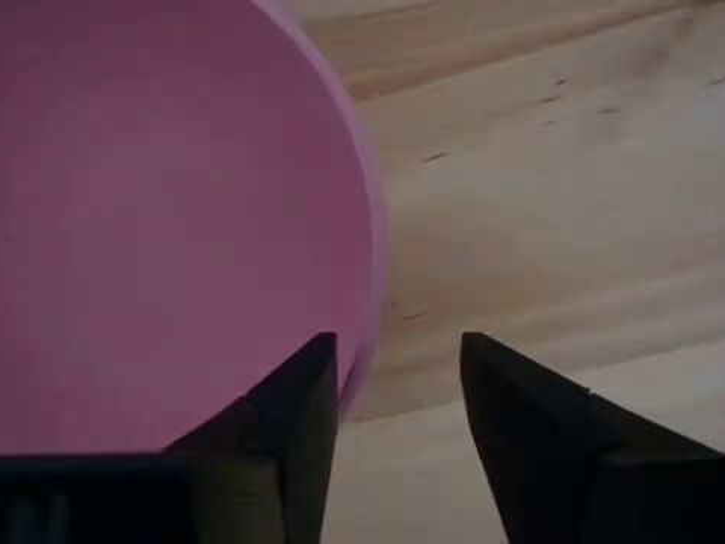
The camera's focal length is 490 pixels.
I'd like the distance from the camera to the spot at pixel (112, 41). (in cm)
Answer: 16.3 cm
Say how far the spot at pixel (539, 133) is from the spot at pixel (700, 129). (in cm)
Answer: 5.2 cm
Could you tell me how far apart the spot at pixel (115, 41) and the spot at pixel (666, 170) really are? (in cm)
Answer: 18.9 cm
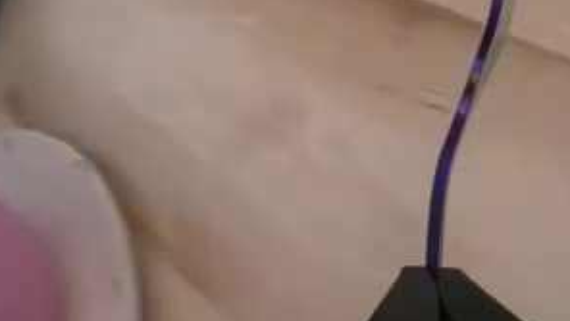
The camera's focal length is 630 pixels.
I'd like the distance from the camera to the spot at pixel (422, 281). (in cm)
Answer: 9.6 cm
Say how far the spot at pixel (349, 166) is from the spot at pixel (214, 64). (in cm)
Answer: 8.7 cm
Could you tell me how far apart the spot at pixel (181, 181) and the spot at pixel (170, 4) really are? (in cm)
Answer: 8.7 cm
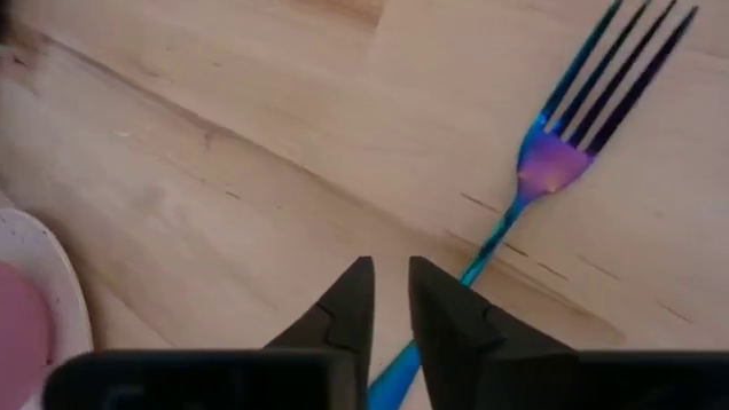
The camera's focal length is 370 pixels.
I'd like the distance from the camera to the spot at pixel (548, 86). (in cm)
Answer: 14.1 cm
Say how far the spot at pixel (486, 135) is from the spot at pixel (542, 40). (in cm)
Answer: 4.0 cm
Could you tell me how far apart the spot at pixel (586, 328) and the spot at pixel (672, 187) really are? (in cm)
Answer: 5.8 cm
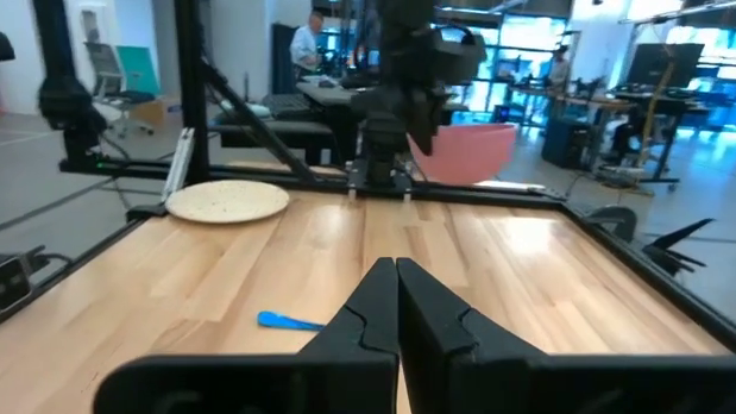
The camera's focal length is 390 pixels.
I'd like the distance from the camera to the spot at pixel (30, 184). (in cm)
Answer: 295.5 cm
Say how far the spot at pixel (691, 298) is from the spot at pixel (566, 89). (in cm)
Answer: 532.5 cm
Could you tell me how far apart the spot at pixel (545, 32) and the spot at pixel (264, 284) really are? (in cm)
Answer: 588.3 cm
